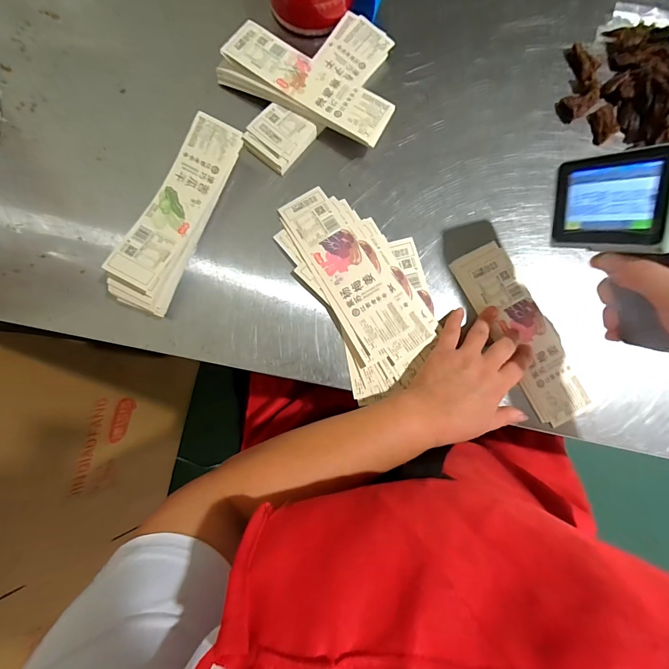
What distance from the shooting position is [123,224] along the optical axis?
13.83 inches

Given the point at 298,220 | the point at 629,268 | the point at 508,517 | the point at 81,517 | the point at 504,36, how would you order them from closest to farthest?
1. the point at 508,517
2. the point at 629,268
3. the point at 298,220
4. the point at 504,36
5. the point at 81,517

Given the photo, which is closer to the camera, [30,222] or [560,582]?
[560,582]

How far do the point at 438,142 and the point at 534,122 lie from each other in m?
0.11

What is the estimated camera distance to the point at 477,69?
1.316 ft

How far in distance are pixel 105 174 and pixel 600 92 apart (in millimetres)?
522

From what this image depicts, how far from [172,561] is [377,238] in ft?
1.02

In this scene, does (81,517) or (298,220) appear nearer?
(298,220)

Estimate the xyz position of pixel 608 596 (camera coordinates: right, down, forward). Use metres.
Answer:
(0.115, 0.110, 0.150)

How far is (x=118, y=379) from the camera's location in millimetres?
616

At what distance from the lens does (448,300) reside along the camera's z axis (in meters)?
0.37

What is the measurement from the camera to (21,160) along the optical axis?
337 mm

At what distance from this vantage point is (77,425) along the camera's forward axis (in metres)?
0.56

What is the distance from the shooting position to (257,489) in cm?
24.9

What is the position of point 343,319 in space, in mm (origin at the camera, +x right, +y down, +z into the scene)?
(9, -15, 356)

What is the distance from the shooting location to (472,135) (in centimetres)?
39.9

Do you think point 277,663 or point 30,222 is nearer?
point 277,663

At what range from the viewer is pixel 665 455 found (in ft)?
1.14

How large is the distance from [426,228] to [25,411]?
1.850 feet

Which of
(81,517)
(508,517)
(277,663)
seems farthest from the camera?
(81,517)

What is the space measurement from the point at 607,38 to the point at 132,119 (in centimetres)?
51.5

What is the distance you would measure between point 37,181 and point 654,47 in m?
0.64

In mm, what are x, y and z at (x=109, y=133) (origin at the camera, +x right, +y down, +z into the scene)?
(-221, -197, 351)
